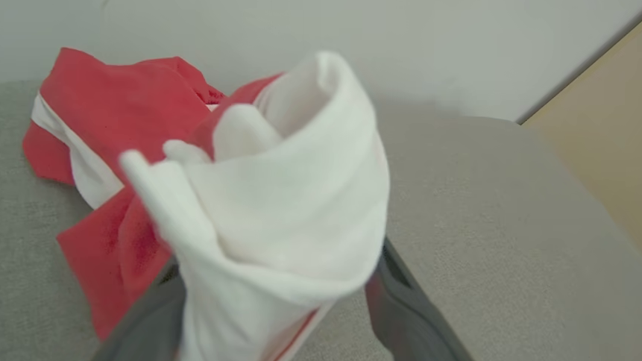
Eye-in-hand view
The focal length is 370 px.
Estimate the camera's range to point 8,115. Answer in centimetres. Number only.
25.2

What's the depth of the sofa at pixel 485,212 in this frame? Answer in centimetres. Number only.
43.1

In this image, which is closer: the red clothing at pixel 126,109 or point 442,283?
red clothing at pixel 126,109

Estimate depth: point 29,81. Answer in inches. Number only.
11.4

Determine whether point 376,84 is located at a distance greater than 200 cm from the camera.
no

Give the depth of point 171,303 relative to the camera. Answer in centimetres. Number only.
7.4

